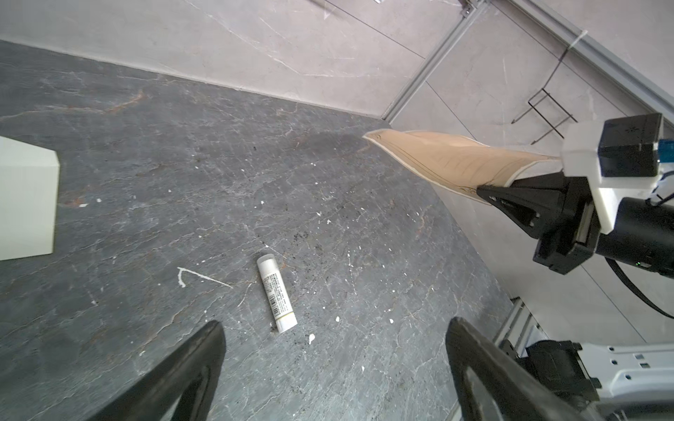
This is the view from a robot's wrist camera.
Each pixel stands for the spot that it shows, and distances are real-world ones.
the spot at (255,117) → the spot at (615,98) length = 83 centimetres
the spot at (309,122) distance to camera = 63 centimetres
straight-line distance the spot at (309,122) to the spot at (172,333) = 51 centimetres
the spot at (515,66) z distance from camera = 67 centimetres
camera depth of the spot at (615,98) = 54 centimetres
